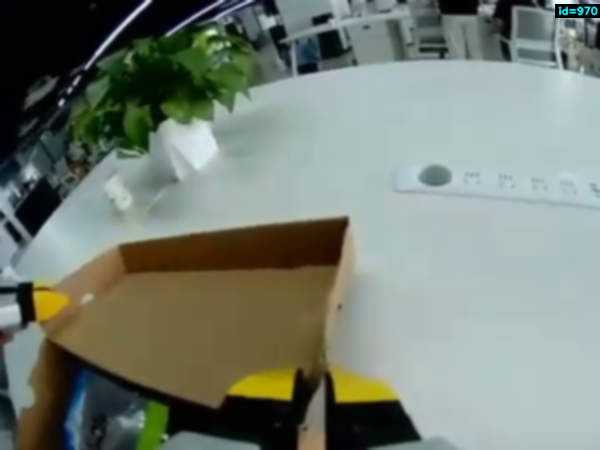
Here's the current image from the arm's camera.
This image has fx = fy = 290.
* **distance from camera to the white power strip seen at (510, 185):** 0.252 meters
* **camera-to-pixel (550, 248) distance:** 0.185 meters
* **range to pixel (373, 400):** 0.075 meters
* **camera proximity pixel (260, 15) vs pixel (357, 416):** pixel (357, 416)
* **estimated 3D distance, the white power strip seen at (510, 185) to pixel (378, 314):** 0.210 meters
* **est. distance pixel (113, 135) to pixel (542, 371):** 0.649 meters
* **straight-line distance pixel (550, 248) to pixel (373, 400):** 0.233 meters
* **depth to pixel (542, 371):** 0.124 meters
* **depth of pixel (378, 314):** 0.211 meters
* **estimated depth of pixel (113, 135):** 0.426 meters
